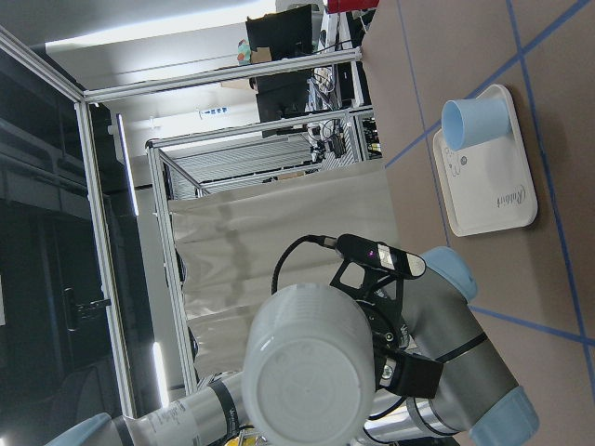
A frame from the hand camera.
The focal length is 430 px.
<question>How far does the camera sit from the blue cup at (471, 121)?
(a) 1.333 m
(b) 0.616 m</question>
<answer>(b) 0.616 m</answer>
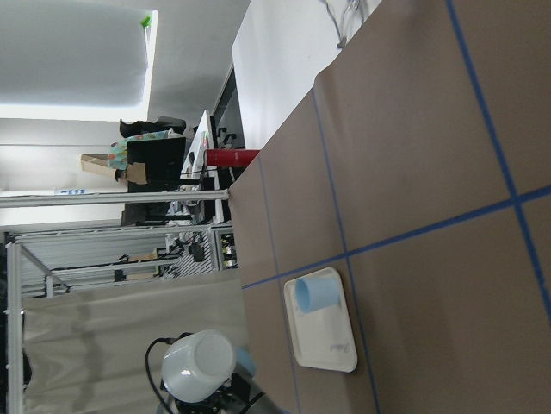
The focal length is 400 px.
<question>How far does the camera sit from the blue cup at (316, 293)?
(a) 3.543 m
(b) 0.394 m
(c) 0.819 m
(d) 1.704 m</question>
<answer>(c) 0.819 m</answer>
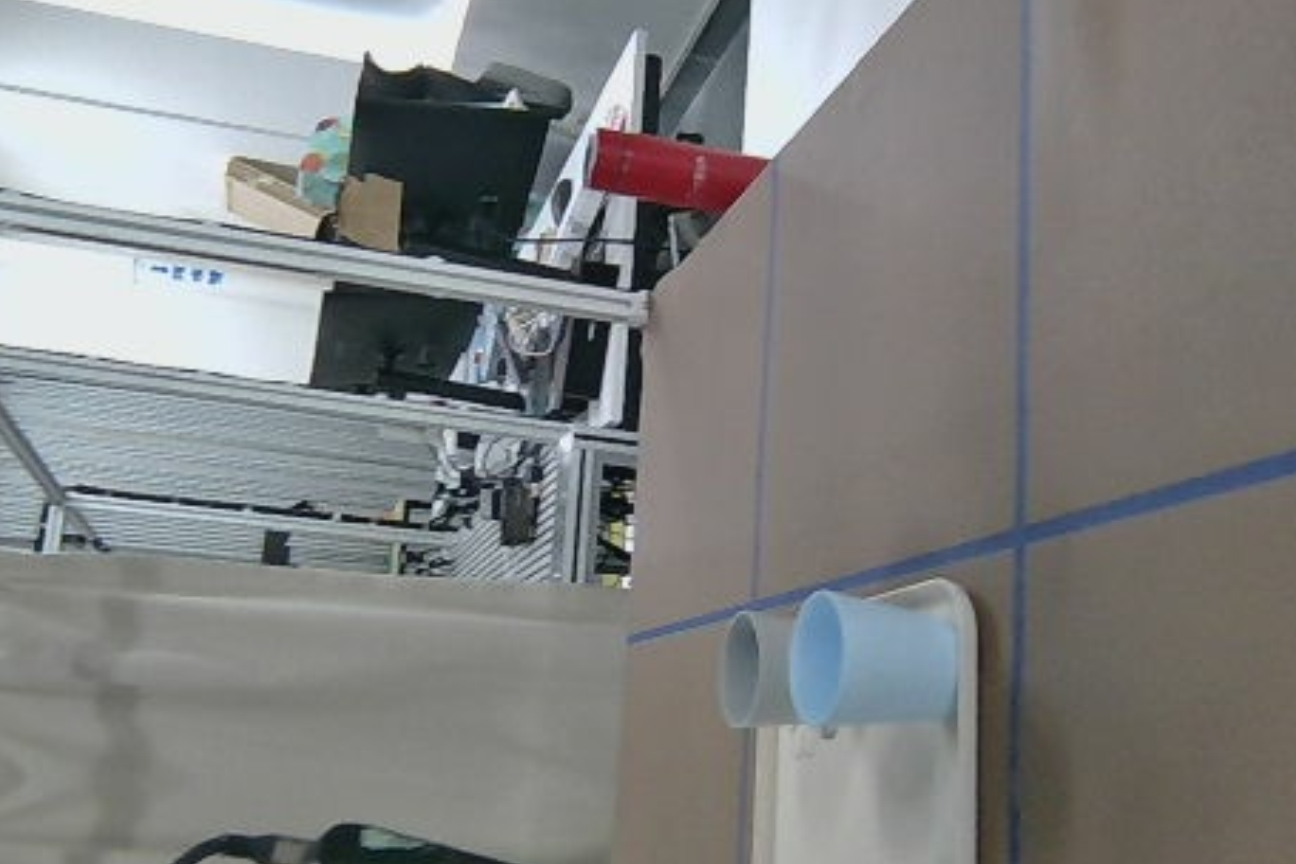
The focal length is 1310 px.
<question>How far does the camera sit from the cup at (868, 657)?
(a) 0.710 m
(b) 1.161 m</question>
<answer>(a) 0.710 m</answer>
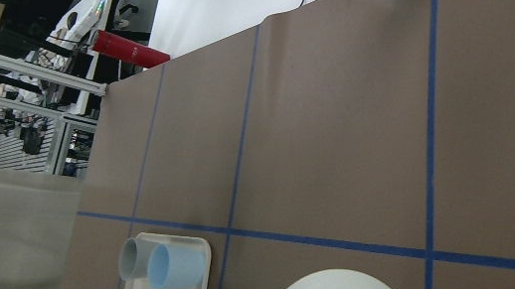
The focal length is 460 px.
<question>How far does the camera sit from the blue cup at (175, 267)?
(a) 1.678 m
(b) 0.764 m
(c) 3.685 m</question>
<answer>(b) 0.764 m</answer>
